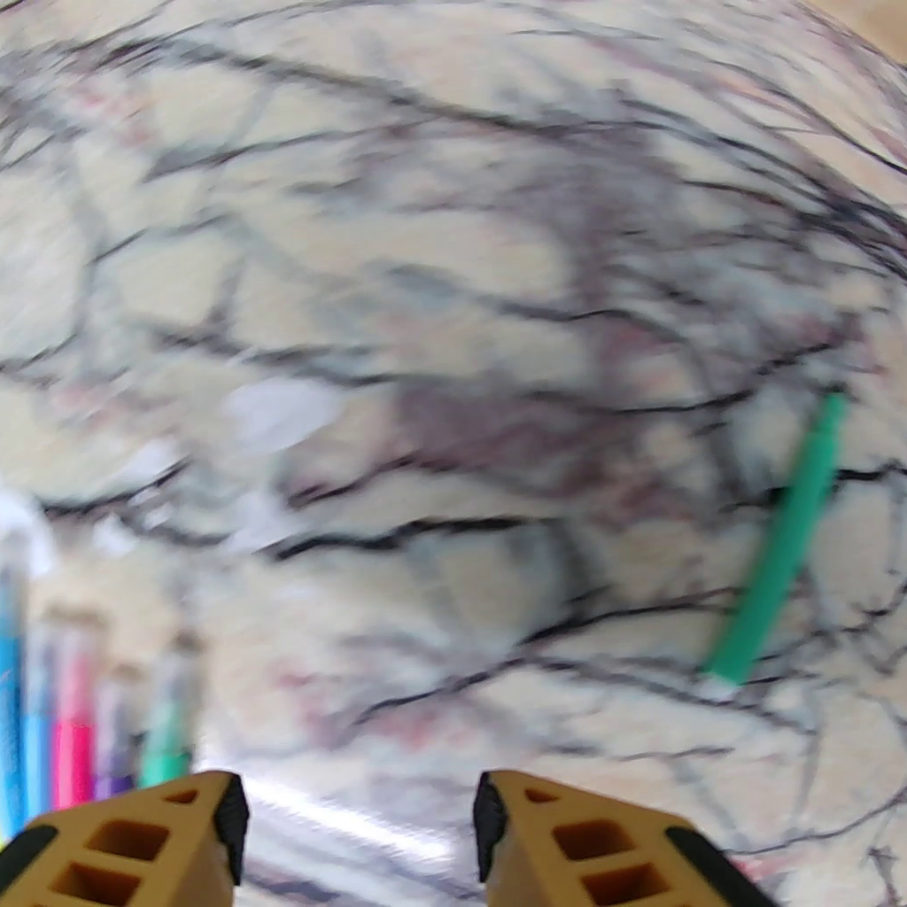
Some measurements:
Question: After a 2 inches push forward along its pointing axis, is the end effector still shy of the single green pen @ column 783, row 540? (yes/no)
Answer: Yes

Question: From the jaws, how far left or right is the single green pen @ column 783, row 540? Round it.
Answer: The lateral shift required before the jaws line up with the single green pen @ column 783, row 540 is 5 inches to the right.

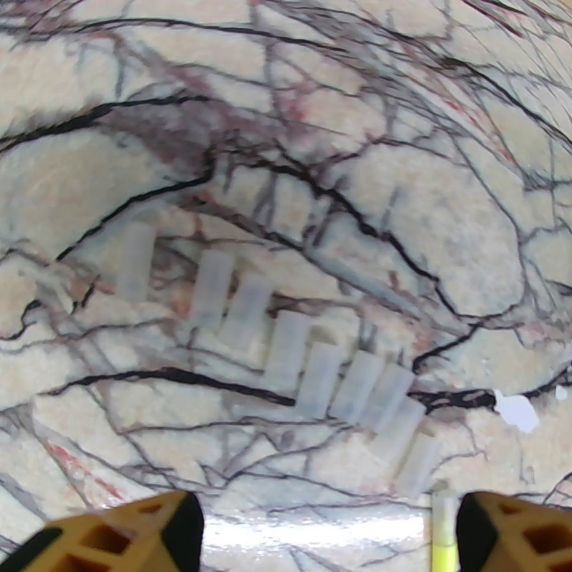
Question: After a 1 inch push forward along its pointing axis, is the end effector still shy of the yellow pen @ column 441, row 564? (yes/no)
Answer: Yes

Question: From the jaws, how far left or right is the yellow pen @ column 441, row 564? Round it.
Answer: The lateral shift required before the jaws line up with the yellow pen @ column 441, row 564 is 3 inches to the right.

